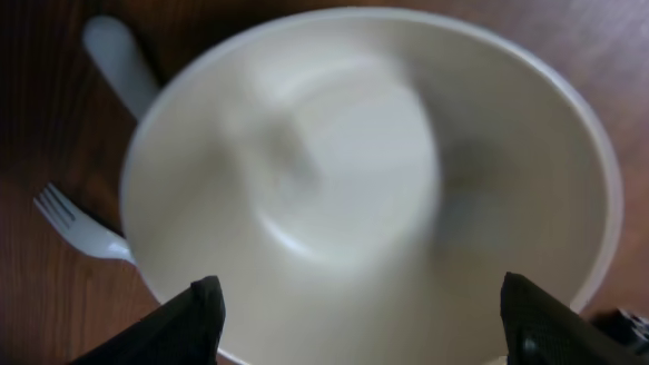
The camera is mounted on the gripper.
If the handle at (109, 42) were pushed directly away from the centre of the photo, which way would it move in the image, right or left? left
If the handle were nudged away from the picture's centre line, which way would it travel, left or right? left
